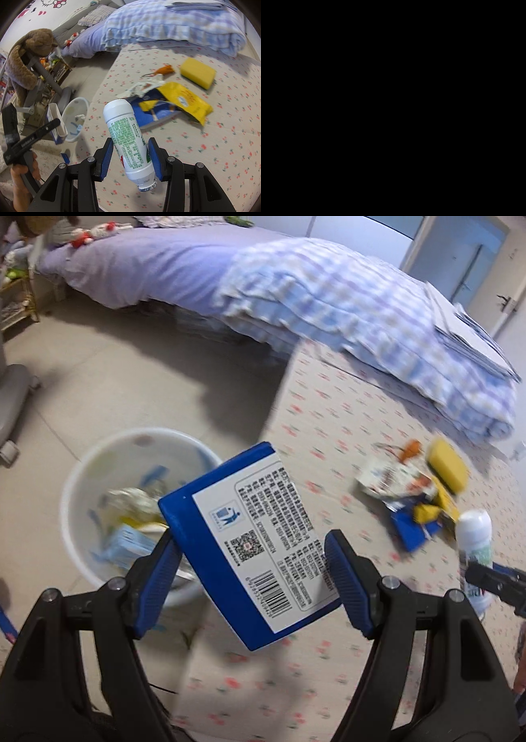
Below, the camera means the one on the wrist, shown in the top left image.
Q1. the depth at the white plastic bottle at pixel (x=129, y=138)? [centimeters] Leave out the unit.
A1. 10.1

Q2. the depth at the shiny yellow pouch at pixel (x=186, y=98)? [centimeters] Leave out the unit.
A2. 17.9

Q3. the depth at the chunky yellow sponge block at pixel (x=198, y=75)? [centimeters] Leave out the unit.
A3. 18.0

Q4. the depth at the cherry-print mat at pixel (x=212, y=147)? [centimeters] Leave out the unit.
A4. 14.5

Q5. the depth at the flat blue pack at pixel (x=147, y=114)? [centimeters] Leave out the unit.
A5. 20.6

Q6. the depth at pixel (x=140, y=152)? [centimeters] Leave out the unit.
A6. 9.9

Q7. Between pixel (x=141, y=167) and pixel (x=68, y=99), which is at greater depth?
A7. pixel (x=68, y=99)

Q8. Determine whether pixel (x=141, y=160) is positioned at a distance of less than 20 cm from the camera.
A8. yes

